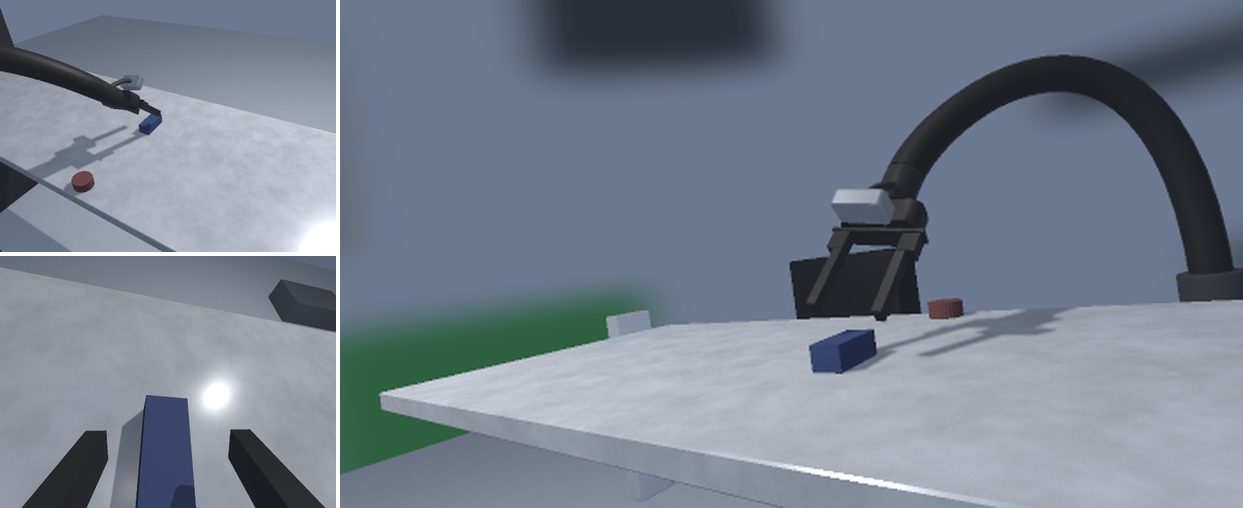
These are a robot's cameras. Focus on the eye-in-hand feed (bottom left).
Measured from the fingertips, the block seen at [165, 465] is 3 cm away.
